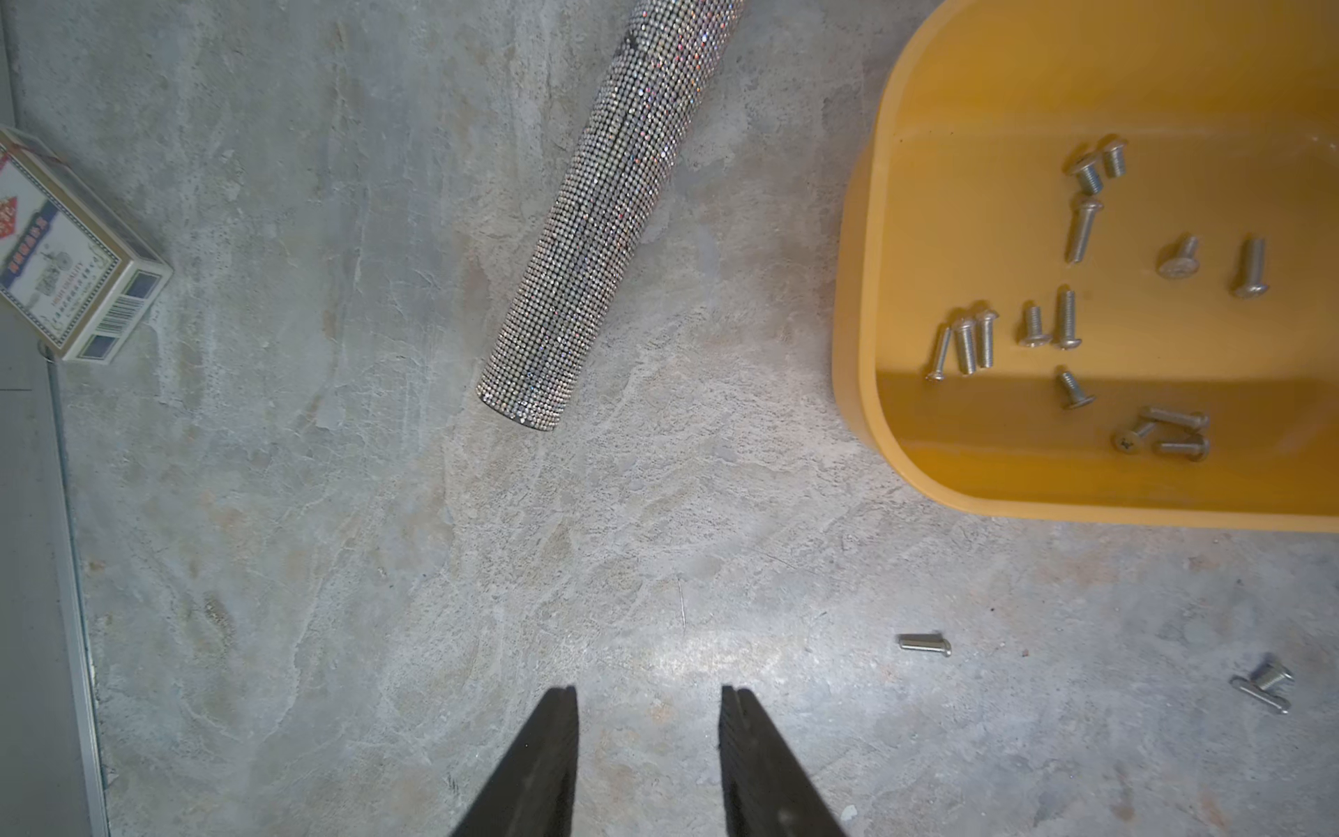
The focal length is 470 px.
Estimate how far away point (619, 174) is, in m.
0.181
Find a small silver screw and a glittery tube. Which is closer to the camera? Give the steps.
Small silver screw: at (1178, 266), depth ≈ 20.2 cm
Glittery tube: at (676, 36), depth ≈ 17.3 cm
Comparison: 17.3 < 20.2
Closer to the camera: glittery tube
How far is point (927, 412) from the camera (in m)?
0.216
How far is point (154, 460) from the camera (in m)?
0.238
